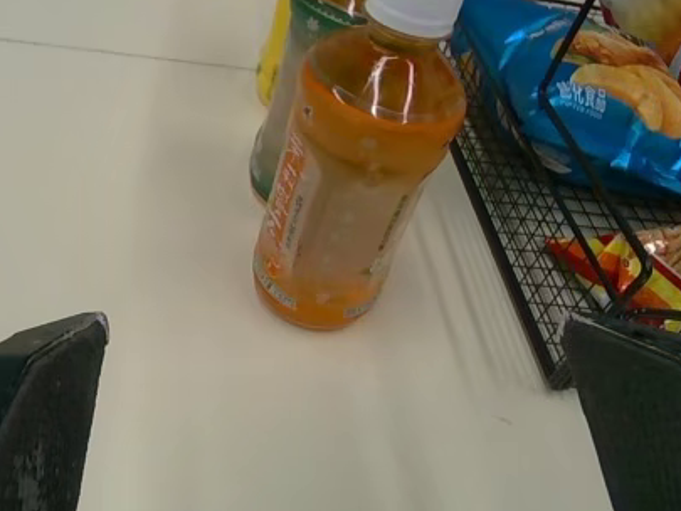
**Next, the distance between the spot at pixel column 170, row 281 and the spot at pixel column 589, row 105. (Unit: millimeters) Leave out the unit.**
222

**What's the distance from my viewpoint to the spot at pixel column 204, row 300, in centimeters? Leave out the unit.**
29.6

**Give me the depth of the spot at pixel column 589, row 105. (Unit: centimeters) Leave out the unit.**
34.1

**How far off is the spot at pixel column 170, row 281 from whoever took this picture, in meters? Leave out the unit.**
0.298

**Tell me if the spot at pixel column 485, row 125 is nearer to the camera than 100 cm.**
yes

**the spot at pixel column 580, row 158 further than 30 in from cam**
no

